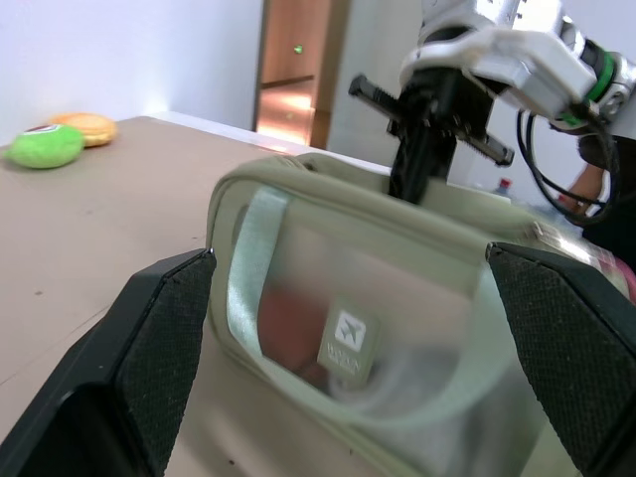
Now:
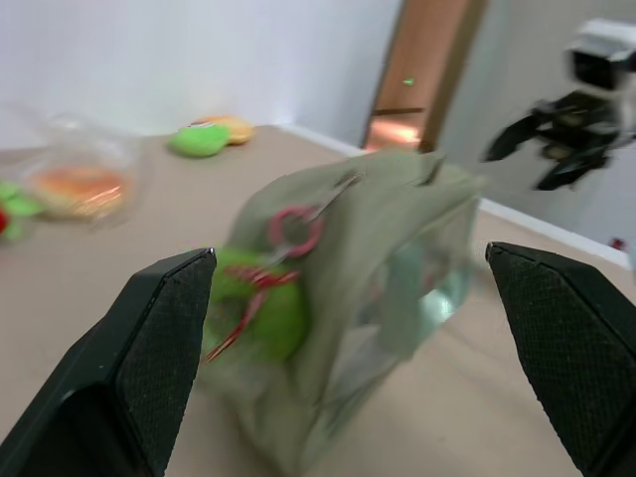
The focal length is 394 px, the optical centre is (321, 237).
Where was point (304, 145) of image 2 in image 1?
[182, 135]
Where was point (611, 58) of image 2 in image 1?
[459, 17]
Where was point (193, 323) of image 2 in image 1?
on the gripper
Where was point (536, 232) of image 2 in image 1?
hidden
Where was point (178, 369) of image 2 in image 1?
on the gripper
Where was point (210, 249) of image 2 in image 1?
on the gripper
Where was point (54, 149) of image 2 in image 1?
out of view
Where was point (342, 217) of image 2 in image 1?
moved
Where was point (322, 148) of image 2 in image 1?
[203, 136]
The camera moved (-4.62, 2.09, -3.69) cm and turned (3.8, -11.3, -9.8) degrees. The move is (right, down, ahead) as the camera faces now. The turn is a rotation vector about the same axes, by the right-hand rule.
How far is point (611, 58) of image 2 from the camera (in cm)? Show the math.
In image 1: (459, 17)
Lens distortion: small
With the camera's turn undone = (459, 17) rotated by (-3.8, 11.3, 9.8) degrees = (584, 64)
Parallax in x = 584 - 611 = -27 px
Pixels from centre = 584 - 321 = 263 px
Depth = (focal length · move right - pixels from centre · move ahead) / parallax = (394 · (-4.62) - 263 · (-3.69)) / (-27) = (-1820.28 - (-970.47)) / (-27) = -849.81 / (-27) = 31.5 cm
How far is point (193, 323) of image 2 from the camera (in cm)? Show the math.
In image 1: it moves with the camera, so can't triangulate
Depth ≈ 8.7 cm
